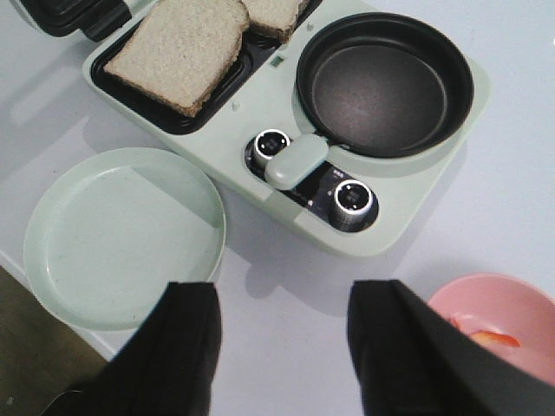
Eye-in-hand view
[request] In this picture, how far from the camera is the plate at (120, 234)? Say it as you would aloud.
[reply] Forty-one centimetres.
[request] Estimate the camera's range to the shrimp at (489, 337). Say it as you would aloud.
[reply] Thirty-seven centimetres.
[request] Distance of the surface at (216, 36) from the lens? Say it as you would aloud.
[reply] Forty-two centimetres.
